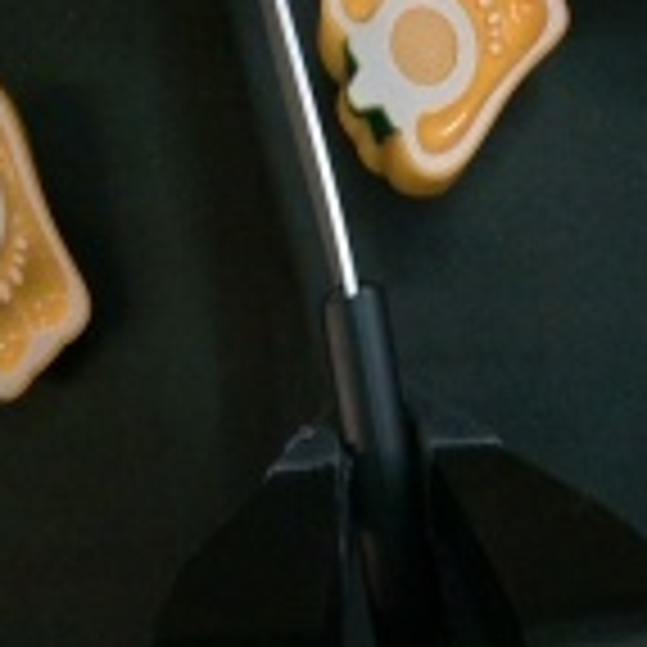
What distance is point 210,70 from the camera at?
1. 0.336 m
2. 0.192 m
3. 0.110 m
2
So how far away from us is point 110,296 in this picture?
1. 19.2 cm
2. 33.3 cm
1
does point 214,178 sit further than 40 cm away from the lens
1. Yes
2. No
2
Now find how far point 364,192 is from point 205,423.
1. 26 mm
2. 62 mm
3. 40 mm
2
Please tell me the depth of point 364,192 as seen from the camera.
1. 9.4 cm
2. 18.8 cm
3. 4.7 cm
2
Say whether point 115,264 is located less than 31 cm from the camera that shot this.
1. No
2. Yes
2
